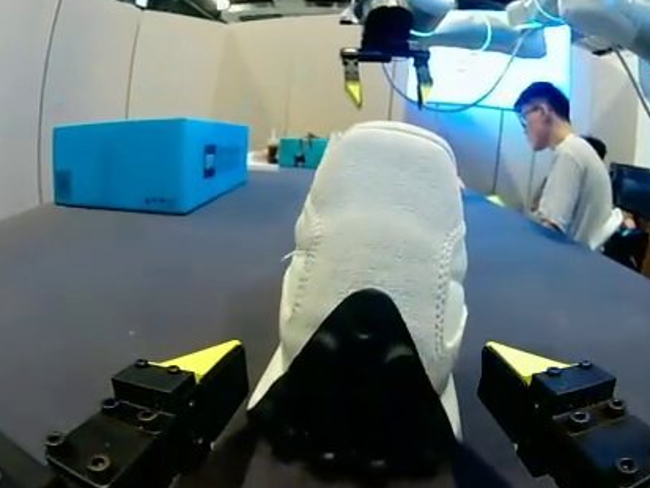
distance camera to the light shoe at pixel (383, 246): 9 cm.
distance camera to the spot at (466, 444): 12 cm.
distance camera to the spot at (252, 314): 22 cm.
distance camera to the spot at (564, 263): 35 cm.
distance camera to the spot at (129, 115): 209 cm.
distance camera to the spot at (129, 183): 45 cm.
